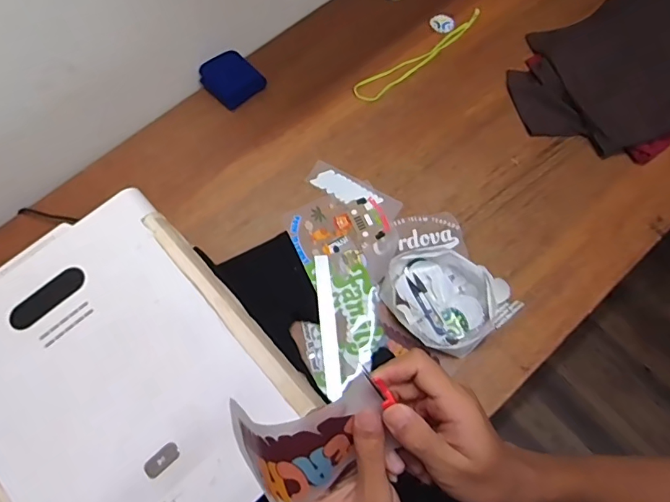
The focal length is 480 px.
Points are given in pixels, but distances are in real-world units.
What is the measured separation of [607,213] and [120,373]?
91.4 centimetres

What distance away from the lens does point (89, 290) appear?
71.2 centimetres

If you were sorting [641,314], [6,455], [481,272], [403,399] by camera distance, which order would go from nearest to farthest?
[403,399] < [6,455] < [481,272] < [641,314]

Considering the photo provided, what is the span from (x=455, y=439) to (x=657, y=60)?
44.76 inches

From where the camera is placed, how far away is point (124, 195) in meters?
0.772

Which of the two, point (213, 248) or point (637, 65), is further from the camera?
point (637, 65)

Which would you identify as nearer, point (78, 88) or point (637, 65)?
point (78, 88)

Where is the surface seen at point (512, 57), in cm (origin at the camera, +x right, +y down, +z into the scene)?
(39.7, -43.4, 108.0)

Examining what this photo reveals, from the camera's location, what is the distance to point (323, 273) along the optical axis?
0.895 meters

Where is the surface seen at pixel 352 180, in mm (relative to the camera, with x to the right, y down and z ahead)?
(34, -143, 970)

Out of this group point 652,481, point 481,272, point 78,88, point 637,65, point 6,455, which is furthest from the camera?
point 637,65

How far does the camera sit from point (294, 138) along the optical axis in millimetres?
1019

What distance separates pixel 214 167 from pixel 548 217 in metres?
0.682

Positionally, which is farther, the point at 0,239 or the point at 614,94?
the point at 614,94

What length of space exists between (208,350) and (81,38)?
0.669m

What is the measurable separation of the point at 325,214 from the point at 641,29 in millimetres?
838

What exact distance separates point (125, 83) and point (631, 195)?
41.54 inches

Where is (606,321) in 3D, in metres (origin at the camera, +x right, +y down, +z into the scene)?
(0.928, 0.243, 1.662)

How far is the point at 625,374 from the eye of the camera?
5.209 feet

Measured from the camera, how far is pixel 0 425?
0.623 m

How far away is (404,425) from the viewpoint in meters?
0.300

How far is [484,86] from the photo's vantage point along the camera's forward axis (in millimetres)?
1052

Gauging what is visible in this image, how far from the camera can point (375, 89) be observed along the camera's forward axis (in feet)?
3.484
